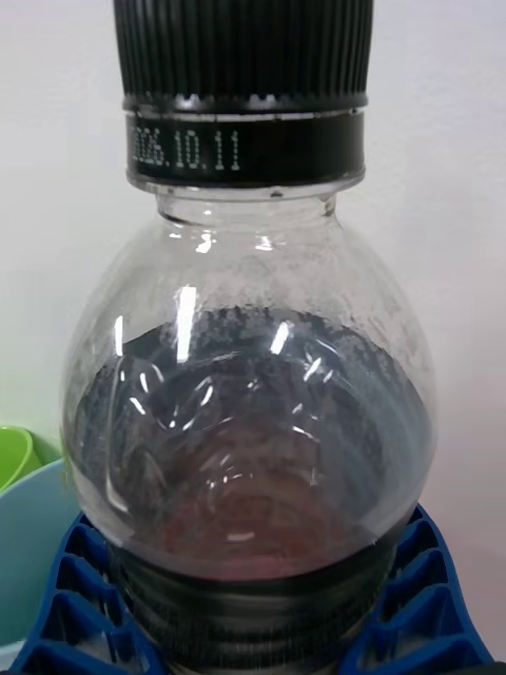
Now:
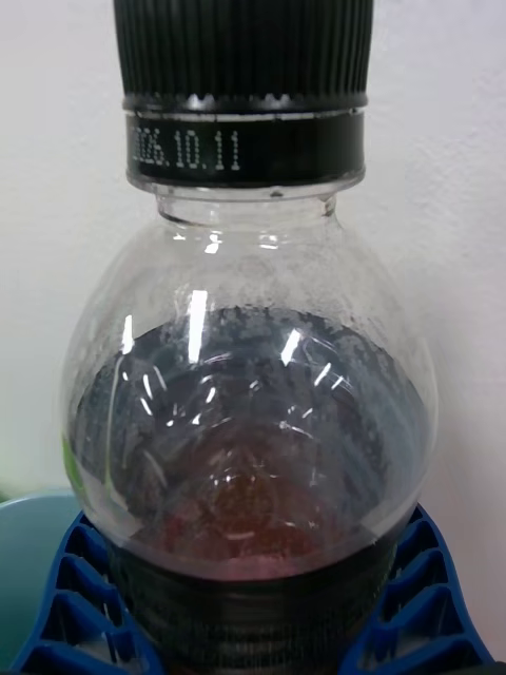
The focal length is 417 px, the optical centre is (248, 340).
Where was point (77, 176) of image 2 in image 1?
[113, 188]
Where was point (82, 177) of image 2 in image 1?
[117, 188]
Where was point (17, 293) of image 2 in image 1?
[72, 281]
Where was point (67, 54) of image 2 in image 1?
[103, 101]
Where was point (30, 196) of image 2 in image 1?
[79, 205]
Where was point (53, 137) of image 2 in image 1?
[95, 160]
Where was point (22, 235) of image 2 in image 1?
[75, 235]
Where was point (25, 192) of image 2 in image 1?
[76, 202]
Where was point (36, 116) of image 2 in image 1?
[83, 146]
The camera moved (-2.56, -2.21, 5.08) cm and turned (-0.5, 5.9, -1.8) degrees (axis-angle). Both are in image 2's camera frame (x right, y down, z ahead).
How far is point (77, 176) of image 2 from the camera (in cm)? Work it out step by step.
Same point in image 1: (113, 188)
Lens distortion: small
Without the rotation = (113, 188) rotated by (0.5, -5.9, 1.8) degrees = (68, 173)
Disparity in x = 68 - 77 = -9 px, too small to triangulate
Estimated depth ≈ 17.4 cm
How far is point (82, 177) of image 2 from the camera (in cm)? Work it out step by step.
Same point in image 1: (117, 188)
Lens distortion: small
Without the rotation = (117, 188) rotated by (0.5, -5.9, 1.8) degrees = (73, 173)
Disparity in x = 73 - 82 = -9 px, too small to triangulate
Estimated depth ≈ 17.3 cm
